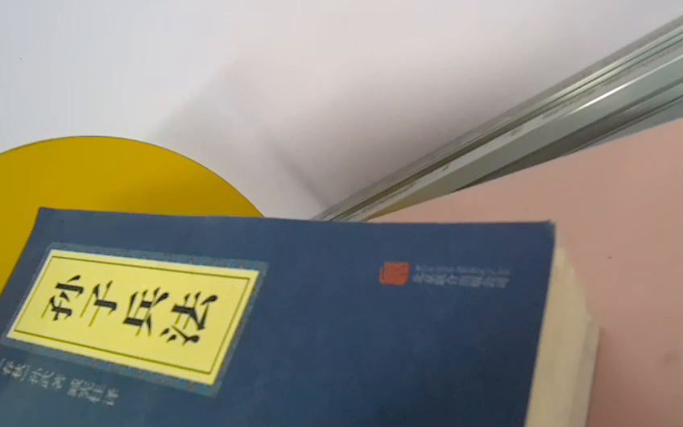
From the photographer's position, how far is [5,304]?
187 mm

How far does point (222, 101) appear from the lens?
0.323 m

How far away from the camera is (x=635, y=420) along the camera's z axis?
11.9cm

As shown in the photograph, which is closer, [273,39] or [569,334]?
[569,334]

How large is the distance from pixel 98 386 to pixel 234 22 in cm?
19.7

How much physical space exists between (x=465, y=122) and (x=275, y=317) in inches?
7.78

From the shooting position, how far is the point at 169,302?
15.1 centimetres

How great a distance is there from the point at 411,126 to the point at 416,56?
0.037 meters

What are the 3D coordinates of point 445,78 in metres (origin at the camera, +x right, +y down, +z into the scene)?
(0.055, -0.064, 0.285)

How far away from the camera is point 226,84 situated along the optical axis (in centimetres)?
31.6

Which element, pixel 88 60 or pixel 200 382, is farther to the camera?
pixel 88 60

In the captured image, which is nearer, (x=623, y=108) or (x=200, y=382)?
(x=200, y=382)

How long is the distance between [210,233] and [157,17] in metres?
0.183

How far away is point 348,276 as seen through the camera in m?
0.128

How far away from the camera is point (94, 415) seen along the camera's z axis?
0.469 ft

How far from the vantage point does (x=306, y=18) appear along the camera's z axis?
0.927 feet

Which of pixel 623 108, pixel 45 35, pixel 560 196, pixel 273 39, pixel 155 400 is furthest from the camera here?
pixel 45 35

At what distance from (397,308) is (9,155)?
18.7cm

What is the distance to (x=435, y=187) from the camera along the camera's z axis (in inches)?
11.53

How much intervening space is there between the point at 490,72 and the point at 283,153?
128mm

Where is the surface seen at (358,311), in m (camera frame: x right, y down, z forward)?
(0.004, 0.021, 0.121)

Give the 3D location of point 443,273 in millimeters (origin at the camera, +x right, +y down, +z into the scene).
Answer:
(23, 13, 117)

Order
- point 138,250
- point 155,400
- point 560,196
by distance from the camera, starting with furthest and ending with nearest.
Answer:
point 560,196, point 138,250, point 155,400
